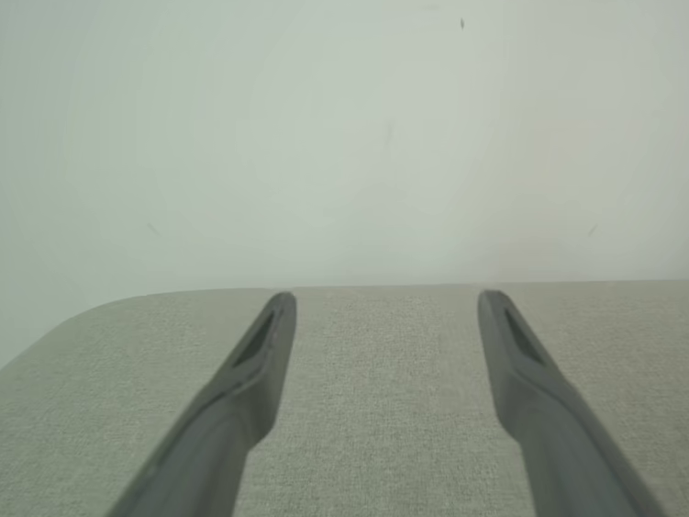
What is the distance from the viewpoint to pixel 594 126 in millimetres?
530

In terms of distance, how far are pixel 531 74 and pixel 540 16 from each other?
0.197ft

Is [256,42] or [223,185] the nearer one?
[256,42]

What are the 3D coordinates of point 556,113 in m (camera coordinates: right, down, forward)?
(0.256, -0.175, 0.529)

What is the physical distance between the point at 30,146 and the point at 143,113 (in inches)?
6.40

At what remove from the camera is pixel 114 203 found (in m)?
0.623

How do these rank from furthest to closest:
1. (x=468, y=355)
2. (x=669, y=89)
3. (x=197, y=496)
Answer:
(x=669, y=89)
(x=468, y=355)
(x=197, y=496)

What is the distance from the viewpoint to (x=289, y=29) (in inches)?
20.78

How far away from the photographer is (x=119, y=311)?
0.457m

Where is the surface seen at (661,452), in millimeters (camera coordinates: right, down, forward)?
(175, 106, 222)

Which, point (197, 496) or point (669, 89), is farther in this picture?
point (669, 89)

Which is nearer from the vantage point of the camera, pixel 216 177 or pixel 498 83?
pixel 498 83

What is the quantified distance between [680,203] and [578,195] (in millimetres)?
138

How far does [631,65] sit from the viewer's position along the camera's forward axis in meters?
0.501

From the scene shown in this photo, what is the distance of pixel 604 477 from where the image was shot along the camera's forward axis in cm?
5.8

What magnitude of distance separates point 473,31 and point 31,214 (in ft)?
2.023

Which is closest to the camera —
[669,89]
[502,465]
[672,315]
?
[502,465]

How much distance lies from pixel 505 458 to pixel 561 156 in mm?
438

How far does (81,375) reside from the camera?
0.353 m

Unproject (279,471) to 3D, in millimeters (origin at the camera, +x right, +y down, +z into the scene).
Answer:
(-35, 117, 240)

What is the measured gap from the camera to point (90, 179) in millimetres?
614

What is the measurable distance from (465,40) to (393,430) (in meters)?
0.445

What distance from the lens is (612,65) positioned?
0.503 metres
